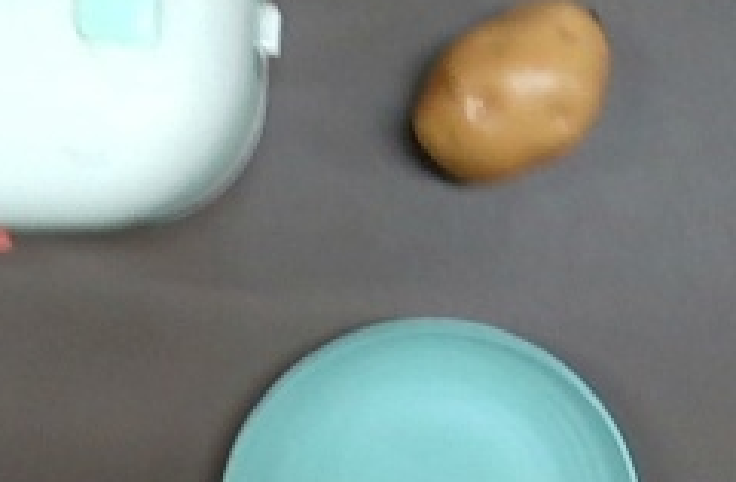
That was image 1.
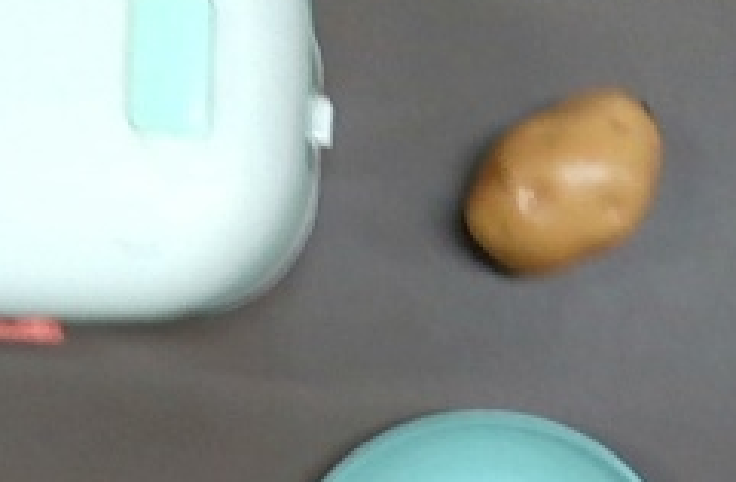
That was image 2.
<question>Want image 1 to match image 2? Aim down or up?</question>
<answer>up</answer>
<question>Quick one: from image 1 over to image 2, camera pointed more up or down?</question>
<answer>up</answer>
